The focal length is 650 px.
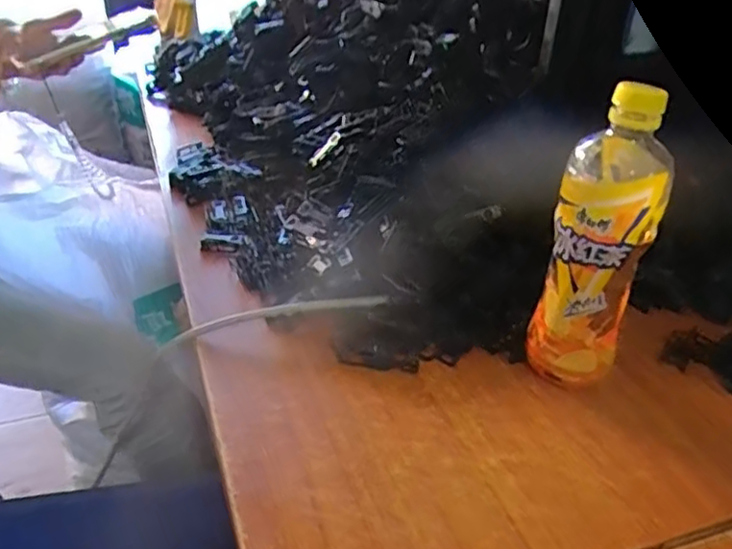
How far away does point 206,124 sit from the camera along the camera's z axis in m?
0.94

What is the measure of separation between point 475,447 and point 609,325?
13.6 centimetres

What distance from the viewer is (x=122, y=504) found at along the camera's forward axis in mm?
761

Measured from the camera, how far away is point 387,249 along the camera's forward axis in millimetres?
579

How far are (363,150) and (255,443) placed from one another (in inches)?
13.34

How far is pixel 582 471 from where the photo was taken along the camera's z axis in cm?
43.1

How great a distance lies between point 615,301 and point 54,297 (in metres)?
0.66

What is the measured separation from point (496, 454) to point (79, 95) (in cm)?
129.9

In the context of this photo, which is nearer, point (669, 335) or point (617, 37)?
point (669, 335)

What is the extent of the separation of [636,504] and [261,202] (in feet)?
1.57

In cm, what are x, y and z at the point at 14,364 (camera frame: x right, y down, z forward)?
(-41.5, 10.6, 77.1)

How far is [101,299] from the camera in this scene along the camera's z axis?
0.89 m

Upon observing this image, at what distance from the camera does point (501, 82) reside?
2.288 ft

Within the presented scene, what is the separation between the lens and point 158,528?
76.6 cm

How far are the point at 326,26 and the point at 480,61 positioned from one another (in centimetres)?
31.9

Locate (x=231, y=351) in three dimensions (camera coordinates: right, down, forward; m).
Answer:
(-0.105, 0.061, 0.513)

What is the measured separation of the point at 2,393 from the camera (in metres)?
1.22

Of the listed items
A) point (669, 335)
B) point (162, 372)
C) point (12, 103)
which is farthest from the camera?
point (12, 103)

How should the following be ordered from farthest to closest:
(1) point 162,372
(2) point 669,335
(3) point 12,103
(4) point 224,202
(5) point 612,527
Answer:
(3) point 12,103
(1) point 162,372
(4) point 224,202
(2) point 669,335
(5) point 612,527

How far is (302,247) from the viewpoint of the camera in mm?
612

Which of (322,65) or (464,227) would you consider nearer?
(464,227)

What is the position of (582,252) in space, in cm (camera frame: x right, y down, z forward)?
(14.7, -1.5, 44.4)
